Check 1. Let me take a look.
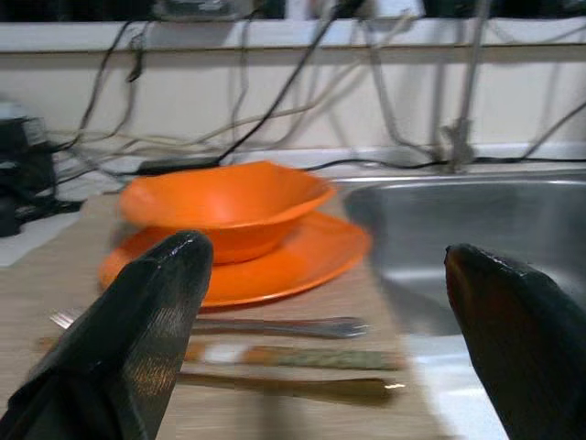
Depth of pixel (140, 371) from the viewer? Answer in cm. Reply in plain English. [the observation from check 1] It's about 6.2cm away.
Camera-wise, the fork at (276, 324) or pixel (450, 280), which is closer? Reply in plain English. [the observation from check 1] Looks like pixel (450, 280).
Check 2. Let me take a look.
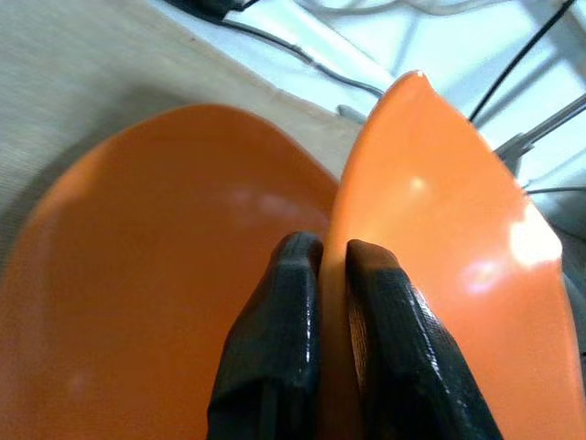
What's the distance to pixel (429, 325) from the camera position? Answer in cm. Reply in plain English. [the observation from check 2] About 6.3cm from the camera.
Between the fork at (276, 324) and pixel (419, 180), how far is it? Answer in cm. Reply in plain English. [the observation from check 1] About 42.7cm.
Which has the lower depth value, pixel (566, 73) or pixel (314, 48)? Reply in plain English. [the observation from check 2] Pixel (314, 48), it seems.
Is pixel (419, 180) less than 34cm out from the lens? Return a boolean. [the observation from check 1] false
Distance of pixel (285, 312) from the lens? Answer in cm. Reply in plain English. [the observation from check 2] 6.3cm.
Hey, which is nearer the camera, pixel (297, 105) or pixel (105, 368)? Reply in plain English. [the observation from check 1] Pixel (105, 368), by the look of it.
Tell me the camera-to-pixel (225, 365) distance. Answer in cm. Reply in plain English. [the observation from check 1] Roughly 21.2cm.
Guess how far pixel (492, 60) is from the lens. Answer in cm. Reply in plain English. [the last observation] Maybe 42.3cm.
